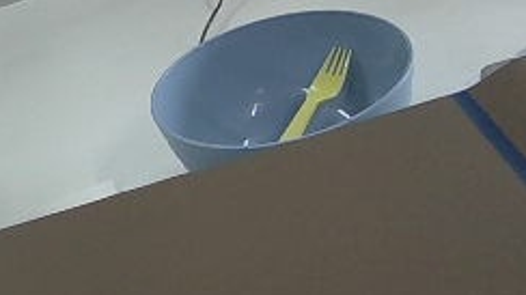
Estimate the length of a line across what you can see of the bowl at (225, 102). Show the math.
Real span ≈ 19.6 cm
Edge pixels: (153, 119), (409, 40)
Span in pixels = √((409 − 153)² + (119 − 40)²) = 268 px
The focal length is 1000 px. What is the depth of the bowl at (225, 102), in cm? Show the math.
Distance from the camera = focal length × real span ÷ span in pixels = 1000 × 19.6 ÷ 268 = 73.1 cm
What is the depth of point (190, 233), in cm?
59.7
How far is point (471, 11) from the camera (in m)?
0.93
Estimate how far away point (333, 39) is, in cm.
80.6
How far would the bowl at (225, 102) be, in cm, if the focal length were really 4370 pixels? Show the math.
Distance from the camera = focal length × real span ÷ span in pixels = 4370 × 19.6 ÷ 268 = 319.6 cm
